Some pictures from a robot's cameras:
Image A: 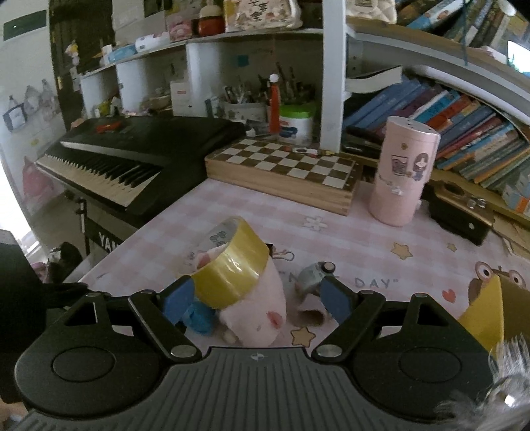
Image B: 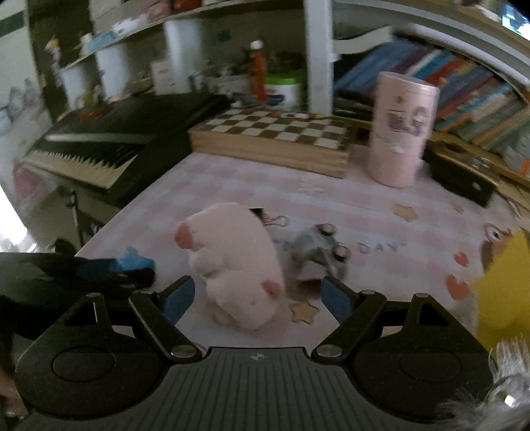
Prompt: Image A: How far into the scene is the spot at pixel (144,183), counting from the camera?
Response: 47.4 cm, roughly.

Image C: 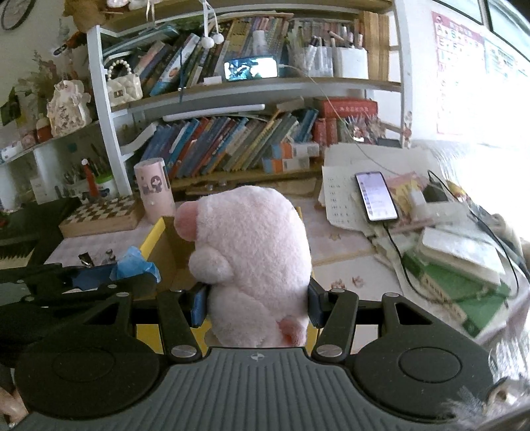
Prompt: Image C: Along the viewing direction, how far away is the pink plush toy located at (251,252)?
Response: 11.2 cm.

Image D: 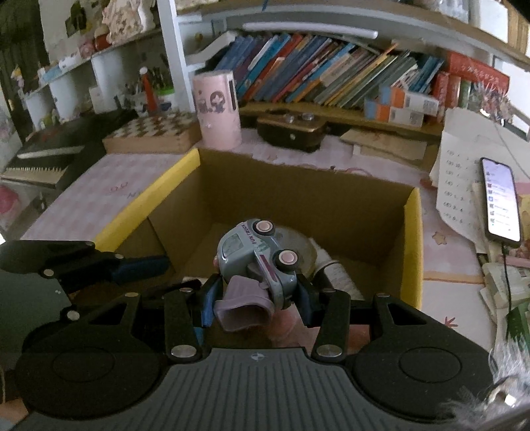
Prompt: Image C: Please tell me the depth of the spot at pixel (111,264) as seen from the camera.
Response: Roughly 19.4 cm from the viewpoint.

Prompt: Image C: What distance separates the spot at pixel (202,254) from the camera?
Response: It's about 11.3 cm away.

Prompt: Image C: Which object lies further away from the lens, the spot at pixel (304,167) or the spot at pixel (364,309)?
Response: The more distant is the spot at pixel (304,167).

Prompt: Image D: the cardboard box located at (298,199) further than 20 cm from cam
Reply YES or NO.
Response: YES

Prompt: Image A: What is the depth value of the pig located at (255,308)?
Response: It's roughly 20.4 cm from the lens.

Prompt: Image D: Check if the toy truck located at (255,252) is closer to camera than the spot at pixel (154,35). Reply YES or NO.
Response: YES

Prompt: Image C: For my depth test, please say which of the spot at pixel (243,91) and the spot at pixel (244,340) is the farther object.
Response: I think the spot at pixel (243,91).

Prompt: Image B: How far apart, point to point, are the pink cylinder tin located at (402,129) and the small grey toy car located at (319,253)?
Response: That's roughly 21.6 cm.

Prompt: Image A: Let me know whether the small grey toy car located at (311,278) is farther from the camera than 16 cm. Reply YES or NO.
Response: YES

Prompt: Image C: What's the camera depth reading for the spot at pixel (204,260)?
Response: Estimated at 11.1 cm.

